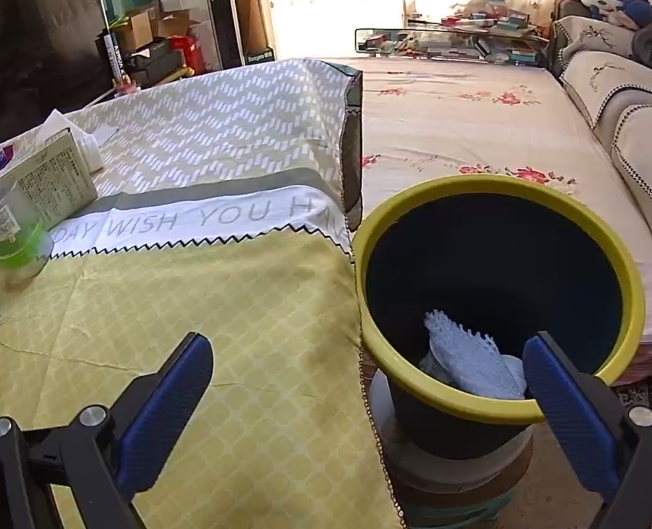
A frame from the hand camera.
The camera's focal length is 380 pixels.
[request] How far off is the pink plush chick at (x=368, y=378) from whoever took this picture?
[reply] Not in the image.
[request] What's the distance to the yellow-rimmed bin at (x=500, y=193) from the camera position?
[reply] 12.6 in.
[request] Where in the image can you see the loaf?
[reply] Loaf not visible.
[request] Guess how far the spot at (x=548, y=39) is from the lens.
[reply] 70.7 in.
